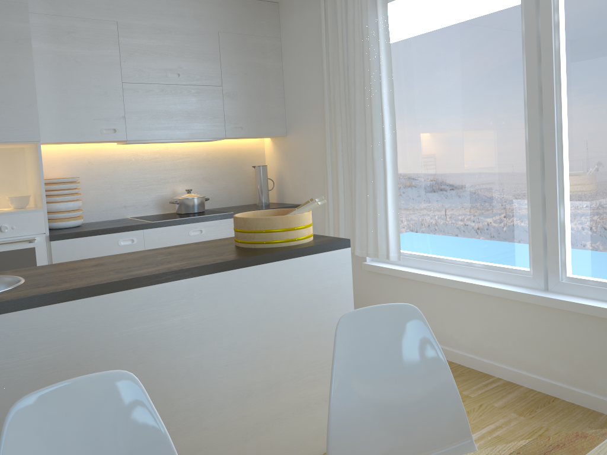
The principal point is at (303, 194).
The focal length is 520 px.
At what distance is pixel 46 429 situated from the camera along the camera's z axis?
1059mm

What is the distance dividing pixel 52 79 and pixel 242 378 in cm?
251

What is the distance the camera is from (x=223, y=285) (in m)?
2.07

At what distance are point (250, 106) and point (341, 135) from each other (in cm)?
93

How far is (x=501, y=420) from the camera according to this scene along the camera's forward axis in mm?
2564

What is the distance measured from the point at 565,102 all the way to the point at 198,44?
270 cm

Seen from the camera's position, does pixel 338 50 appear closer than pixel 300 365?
No

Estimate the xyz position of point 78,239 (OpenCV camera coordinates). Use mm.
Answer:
(-1478, 297, 3447)

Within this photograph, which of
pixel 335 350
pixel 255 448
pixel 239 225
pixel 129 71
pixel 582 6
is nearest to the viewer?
pixel 335 350

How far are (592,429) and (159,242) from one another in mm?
2824

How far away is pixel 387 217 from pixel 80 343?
2.25m

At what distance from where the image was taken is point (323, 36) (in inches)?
156

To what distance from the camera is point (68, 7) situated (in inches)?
141

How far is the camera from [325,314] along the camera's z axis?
2367 millimetres

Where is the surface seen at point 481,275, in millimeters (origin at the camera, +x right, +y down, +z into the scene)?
(1074, 491, 3164)

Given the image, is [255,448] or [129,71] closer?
[255,448]

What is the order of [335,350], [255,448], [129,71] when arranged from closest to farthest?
[335,350], [255,448], [129,71]

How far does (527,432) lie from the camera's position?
245 centimetres

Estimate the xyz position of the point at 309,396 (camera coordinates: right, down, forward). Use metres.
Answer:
(0.03, 0.89, 2.32)

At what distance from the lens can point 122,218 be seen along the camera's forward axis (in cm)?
418

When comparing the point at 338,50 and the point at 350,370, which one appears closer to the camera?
the point at 350,370

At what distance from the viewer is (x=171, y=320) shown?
6.38 ft

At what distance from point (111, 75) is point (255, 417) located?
8.69 feet
